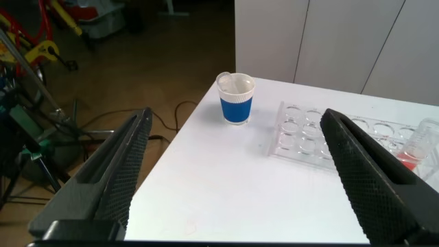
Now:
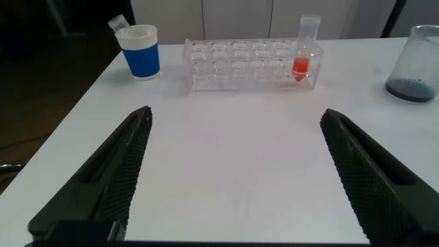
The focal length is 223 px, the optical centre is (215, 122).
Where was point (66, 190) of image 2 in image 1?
on the gripper
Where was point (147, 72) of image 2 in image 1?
[236, 119]
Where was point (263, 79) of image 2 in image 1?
hidden
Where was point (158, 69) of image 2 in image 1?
[247, 117]
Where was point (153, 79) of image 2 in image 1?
[241, 125]
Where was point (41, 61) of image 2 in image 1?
[149, 37]
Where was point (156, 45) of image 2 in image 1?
[250, 99]
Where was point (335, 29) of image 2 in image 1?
out of view
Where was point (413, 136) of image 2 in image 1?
out of view
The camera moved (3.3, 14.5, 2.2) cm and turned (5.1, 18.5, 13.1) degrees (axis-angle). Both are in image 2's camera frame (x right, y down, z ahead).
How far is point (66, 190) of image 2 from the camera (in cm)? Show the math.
In image 1: it moves with the camera, so can't triangulate
Estimated depth ≈ 7.0 cm
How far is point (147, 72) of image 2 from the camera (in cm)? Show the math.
In image 1: (236, 119)
Lens distortion: small
Without the rotation = (236, 119) rotated by (-5.1, -18.5, -13.1) degrees = (165, 143)
Disparity in y = 143 − 72 = 71 px
Pixels from centre = 143 − 122 = 21 px
Depth = (focal length × move down − pixels from centre × move ahead) ÷ disparity = (223 × 14.5 − 21 × 2.2) ÷ 71 = (3233.5 − 46.2) ÷ 71 = 3187.3 ÷ 71 = 44.9 cm
